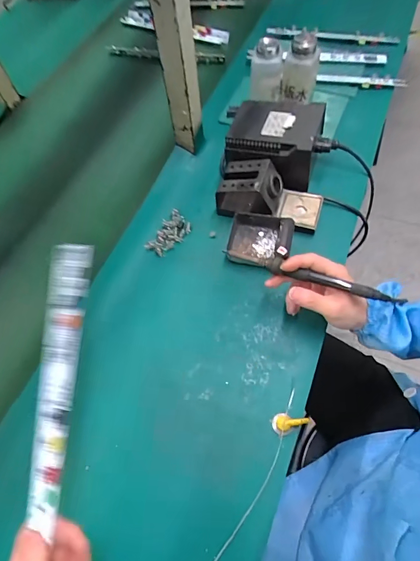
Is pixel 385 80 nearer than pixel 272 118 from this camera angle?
No

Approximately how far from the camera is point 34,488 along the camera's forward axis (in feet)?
1.01

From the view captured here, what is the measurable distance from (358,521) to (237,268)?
1.209 feet

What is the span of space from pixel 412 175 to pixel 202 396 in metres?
1.44

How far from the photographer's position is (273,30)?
778mm

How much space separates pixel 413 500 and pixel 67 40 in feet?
4.52

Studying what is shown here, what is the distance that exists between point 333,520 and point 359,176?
1.712ft

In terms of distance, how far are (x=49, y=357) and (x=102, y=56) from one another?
0.79 meters

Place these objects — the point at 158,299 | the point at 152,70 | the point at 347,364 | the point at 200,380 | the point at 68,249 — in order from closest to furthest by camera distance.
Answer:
the point at 68,249 → the point at 200,380 → the point at 158,299 → the point at 347,364 → the point at 152,70

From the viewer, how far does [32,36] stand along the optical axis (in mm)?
1082

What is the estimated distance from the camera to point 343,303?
41.3cm

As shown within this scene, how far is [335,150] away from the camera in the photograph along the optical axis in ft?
1.91

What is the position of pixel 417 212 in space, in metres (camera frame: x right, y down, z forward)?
(0.826, -0.271, 1.387)

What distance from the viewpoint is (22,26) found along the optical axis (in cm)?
105.7

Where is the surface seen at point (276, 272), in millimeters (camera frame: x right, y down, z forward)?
(84, -10, 441)

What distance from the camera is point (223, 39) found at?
81.9 cm

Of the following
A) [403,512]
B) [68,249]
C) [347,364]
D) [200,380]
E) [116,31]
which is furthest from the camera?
[116,31]

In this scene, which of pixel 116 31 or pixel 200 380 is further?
pixel 116 31

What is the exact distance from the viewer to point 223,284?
0.52 meters

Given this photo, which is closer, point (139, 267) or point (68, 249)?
point (68, 249)

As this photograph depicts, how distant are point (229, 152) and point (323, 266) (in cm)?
25.4

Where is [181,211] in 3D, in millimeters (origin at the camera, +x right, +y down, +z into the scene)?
(-47, -115, 582)

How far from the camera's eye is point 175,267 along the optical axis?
0.54m
